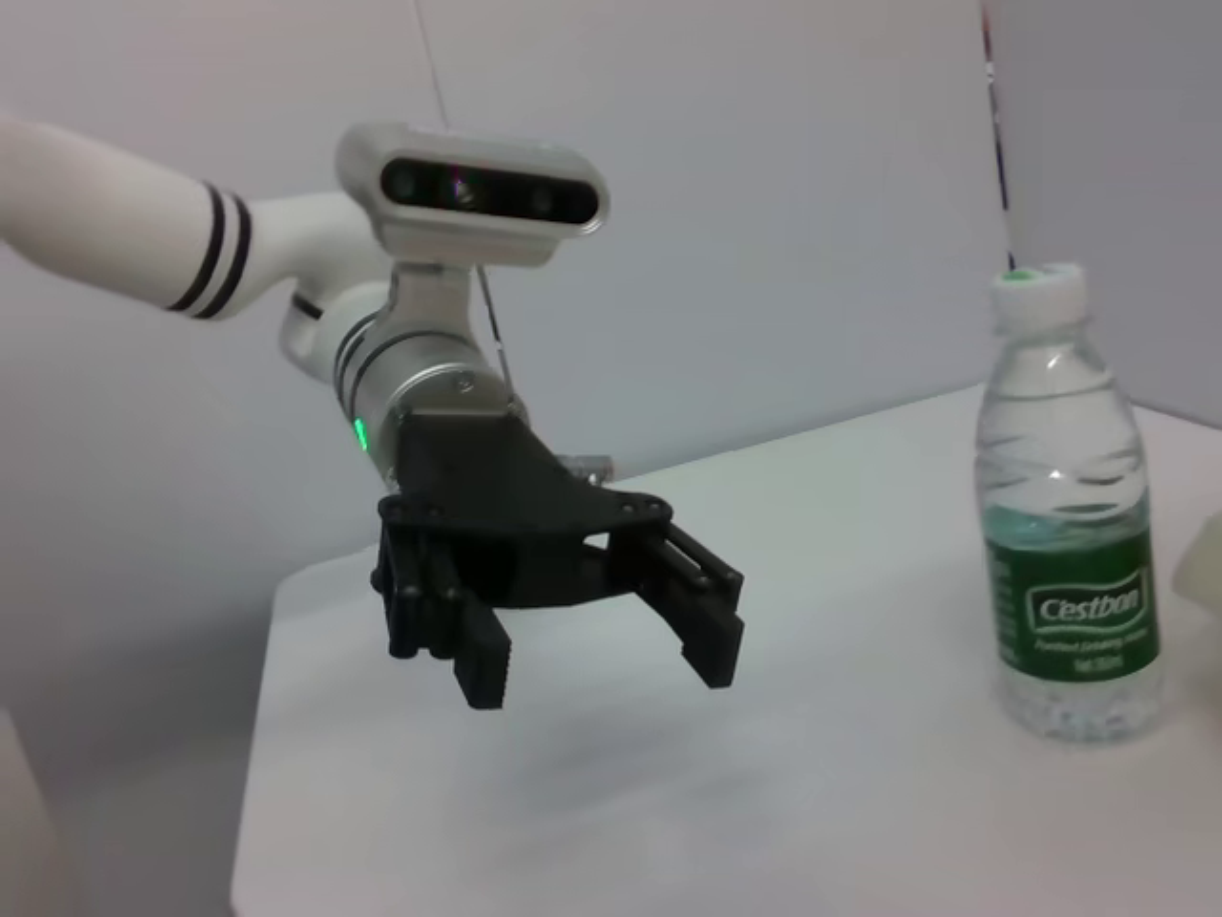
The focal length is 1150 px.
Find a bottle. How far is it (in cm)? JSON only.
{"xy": [1070, 514], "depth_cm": 41.5}
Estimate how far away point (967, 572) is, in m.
0.611
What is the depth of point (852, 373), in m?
0.915
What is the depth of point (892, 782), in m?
0.446
